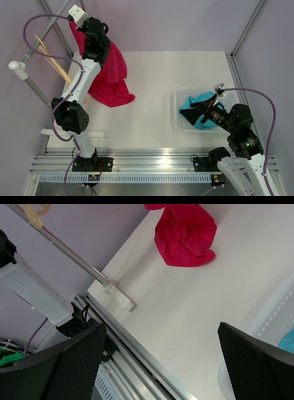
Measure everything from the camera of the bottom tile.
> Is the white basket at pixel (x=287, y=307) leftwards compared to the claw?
No
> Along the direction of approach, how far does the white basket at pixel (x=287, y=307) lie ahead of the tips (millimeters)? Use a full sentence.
For the fingertips to be even with the white basket at pixel (x=287, y=307), the arm must advance 112 millimeters.
